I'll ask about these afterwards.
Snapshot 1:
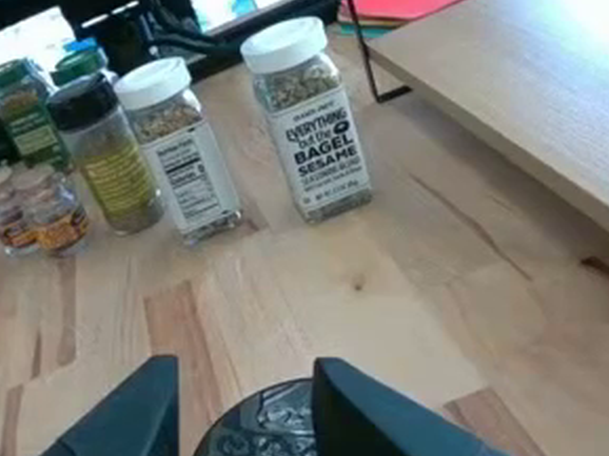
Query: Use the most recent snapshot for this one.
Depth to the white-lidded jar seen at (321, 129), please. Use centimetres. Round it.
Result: 38
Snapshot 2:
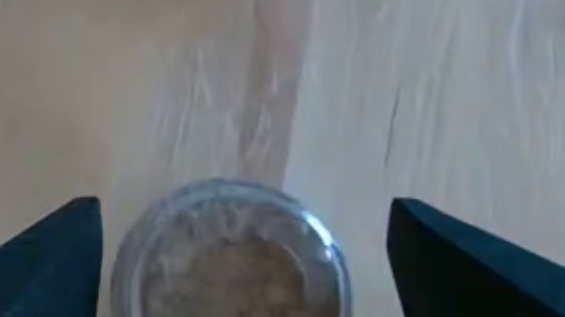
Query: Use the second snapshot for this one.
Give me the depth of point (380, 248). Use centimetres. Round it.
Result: 16
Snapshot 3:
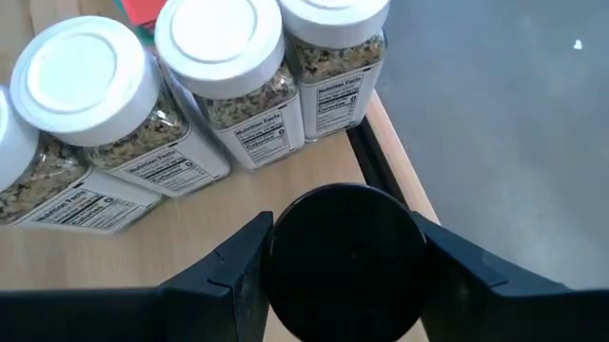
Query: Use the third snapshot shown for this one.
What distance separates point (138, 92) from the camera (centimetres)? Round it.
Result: 10
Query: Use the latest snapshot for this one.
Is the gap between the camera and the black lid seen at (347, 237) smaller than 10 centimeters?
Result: yes
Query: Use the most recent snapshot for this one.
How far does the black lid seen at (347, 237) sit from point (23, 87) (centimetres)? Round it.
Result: 11
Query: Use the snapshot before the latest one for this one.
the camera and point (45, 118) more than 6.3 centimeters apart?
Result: yes
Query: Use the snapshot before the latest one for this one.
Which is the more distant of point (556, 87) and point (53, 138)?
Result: point (556, 87)
